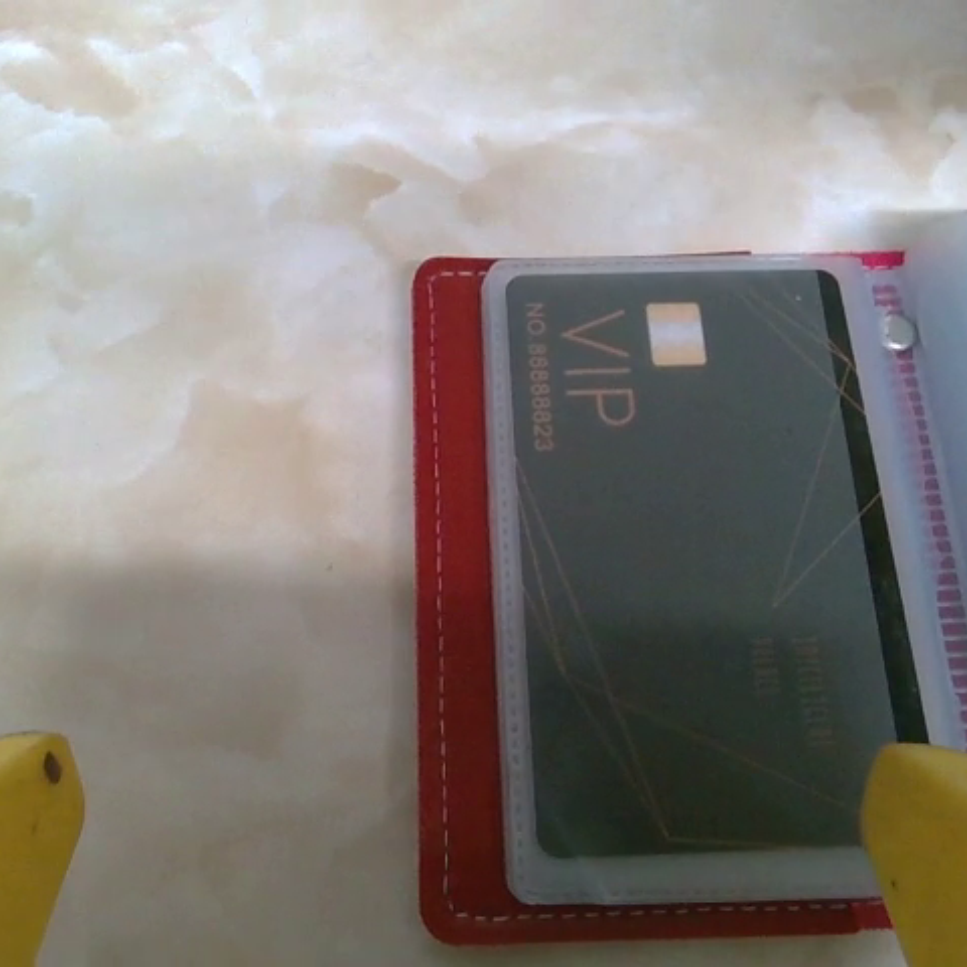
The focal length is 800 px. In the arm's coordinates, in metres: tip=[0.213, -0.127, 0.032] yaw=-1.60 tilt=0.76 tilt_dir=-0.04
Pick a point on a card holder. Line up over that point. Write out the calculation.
Card holder: at (480, 895)
Going straight down, the gripper lands at: (470, 774)
Offset right in the image ≈ 0.001 m
Offset up in the image ≈ -0.016 m
Image right, in the arm's axes = (cos(yaw), sin(yaw)) = (cos(-1.60), sin(-1.60)) = (-0.029, -1.000)
Image up, in the arm's axes = (-sin(yaw), cos(yaw)) = (1.000, -0.029)
Move = offset right × image right + offset up × image up = 0.001 × (-0.029, -1.000) + (-0.016) × (1.000, -0.029) = (-0.016, -0.001) m
Target = tip + move = (0.213, -0.127) + (-0.016, -0.001) = (0.197, -0.128) m
Length of the move = √((-0.016)² + (-0.001)²) = 0.016 m
Lined up before the move (within 0.02 m)? 0.016 < 0.02, so yes
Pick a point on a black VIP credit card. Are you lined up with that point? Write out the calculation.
Black VIP credit card: at (722, 679)
Going straight down, the gripper lands at: (470, 774)
Offset right in the image ≈ 0.035 m
Offset up in the image ≈ 0.012 m
Image right, in the arm's axes = (cos(yaw), sin(yaw)) = (cos(-1.60), sin(-1.60)) = (-0.029, -1.000)
Image up, in the arm's axes = (-sin(yaw), cos(yaw)) = (1.000, -0.029)
Move = offset right × image right + offset up × image up = 0.035 × (-0.029, -1.000) + 0.012 × (1.000, -0.029) = (0.011, -0.035) m
Target = tip + move = (0.213, -0.127) + (0.011, -0.035) = (0.224, -0.162) m
Length of the move = √(0.011² + (-0.035)²) = 0.037 m
Lined up (within 0.02 m)? 0.037 ≥ 0.02, so no
